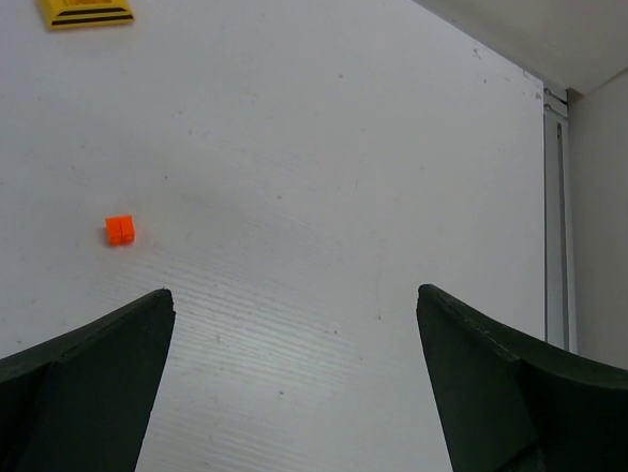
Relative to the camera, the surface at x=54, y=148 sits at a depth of 11 inches.
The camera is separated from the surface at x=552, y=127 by 22 inches.
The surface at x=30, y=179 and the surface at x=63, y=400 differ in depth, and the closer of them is the surface at x=63, y=400.
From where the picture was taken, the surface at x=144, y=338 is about 5 inches away.
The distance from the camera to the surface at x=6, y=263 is 10 inches.
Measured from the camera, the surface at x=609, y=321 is 17 inches away.
